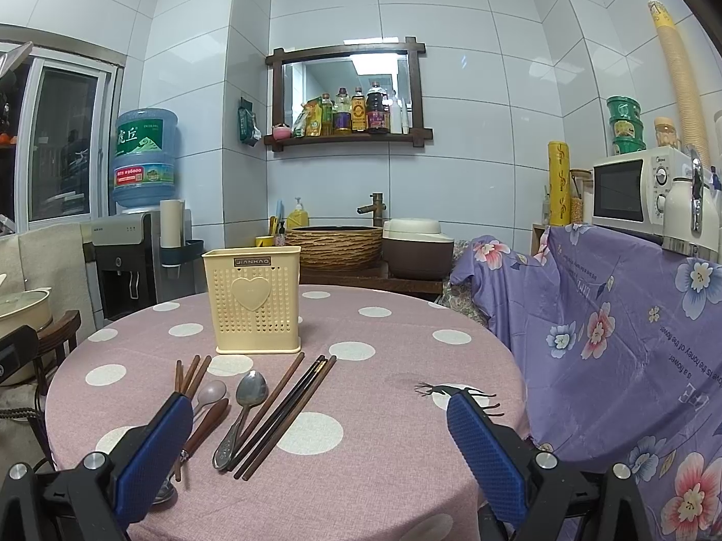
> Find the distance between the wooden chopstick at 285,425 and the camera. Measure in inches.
12.0 inches
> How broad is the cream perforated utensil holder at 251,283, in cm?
13.1 centimetres
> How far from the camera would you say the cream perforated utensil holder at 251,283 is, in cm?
44.1 centimetres
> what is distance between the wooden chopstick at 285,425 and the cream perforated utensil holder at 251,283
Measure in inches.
8.4 inches
